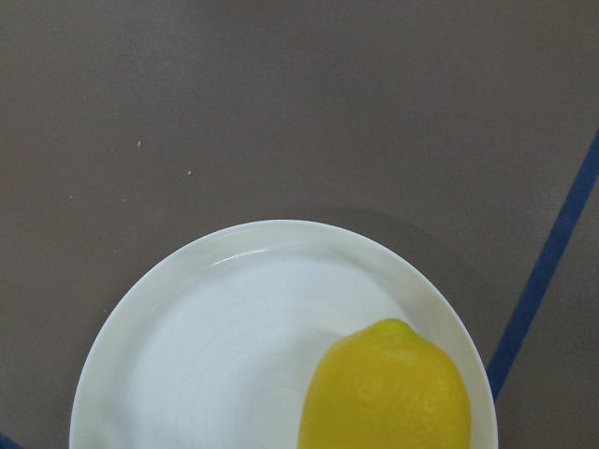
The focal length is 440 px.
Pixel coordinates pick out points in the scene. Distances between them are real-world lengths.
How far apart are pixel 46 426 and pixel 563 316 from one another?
0.257 metres

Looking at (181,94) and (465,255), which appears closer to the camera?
(465,255)

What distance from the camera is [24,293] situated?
22.3 centimetres

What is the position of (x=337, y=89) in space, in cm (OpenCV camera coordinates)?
(2.0, -7.5, 23.7)

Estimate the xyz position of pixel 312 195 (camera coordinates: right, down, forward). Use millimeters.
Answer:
(6, -16, 226)

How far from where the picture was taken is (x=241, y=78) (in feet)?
0.789

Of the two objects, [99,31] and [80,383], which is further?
[99,31]

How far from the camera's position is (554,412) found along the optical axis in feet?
0.664

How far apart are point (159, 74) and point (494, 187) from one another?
7.50 inches

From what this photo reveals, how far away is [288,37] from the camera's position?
0.799 feet

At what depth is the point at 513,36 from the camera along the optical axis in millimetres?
239

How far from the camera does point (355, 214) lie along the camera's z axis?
22.3cm

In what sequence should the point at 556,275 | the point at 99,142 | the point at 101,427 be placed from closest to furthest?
the point at 101,427 < the point at 556,275 < the point at 99,142

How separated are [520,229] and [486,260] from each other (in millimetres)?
24

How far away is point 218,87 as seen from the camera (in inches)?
9.45

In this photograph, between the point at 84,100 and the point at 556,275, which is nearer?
the point at 556,275

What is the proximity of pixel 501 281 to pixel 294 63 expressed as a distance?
158 millimetres

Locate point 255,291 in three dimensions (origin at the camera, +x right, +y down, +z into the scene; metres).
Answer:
(-0.021, 0.031, 0.208)

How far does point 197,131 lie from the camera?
23.6 centimetres

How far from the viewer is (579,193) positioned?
0.222 metres

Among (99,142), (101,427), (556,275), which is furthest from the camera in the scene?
(99,142)

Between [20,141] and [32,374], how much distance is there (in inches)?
4.90

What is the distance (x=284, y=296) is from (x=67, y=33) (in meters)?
0.196
